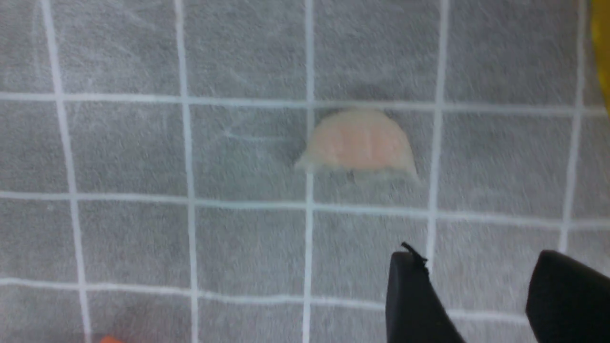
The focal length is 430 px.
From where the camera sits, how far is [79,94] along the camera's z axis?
162mm

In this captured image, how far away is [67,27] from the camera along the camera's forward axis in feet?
0.515

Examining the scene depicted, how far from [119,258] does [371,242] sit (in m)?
0.101

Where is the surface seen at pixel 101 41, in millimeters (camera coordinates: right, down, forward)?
(-75, -49, 158)

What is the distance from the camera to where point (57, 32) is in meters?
0.157

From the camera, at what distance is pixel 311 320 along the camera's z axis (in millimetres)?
176

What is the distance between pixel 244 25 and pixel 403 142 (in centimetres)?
7.2

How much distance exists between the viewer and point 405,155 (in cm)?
16.2

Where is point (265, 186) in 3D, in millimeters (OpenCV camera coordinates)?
(-17, 4, 166)

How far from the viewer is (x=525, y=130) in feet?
0.521

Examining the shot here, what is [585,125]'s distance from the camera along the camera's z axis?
0.157m

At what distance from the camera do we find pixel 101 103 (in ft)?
0.533

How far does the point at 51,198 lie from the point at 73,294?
41 millimetres

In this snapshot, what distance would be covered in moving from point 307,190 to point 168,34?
0.251ft

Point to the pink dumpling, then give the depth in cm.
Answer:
(358,142), 16.1 cm
